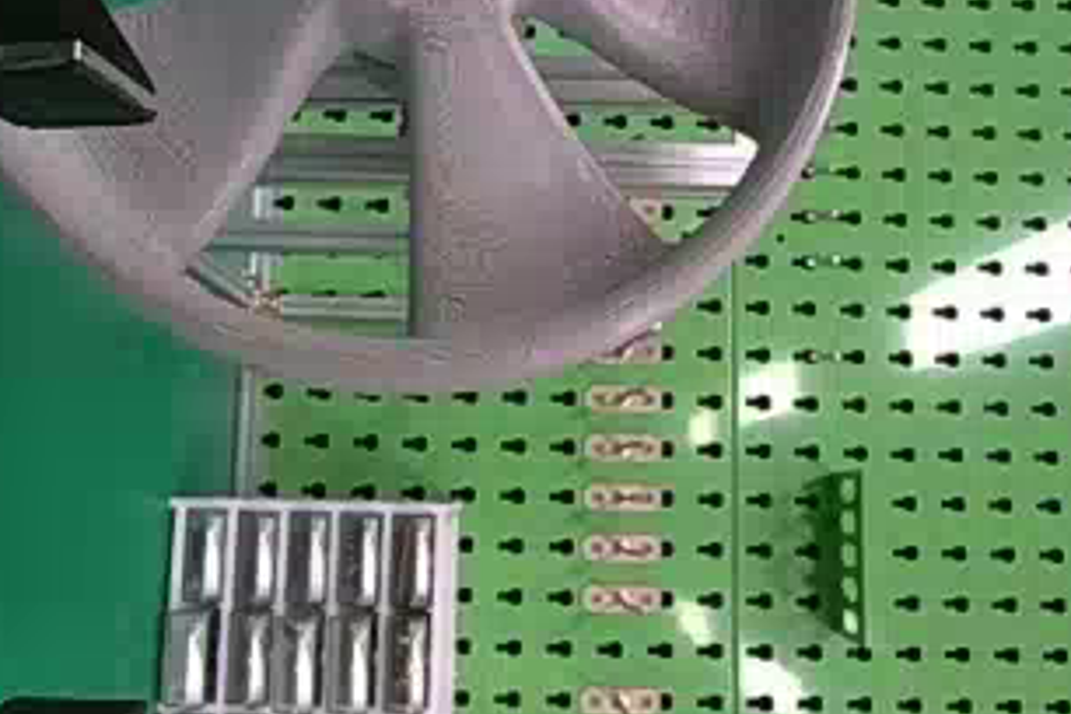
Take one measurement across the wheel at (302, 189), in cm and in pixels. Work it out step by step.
Real span ≈ 22.5 cm
Endpoints: (22, 189), (789, 189)
Span in pixels = 789 - 22 = 767 px
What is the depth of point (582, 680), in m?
0.747
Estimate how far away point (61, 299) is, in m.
0.464
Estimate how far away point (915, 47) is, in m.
0.821
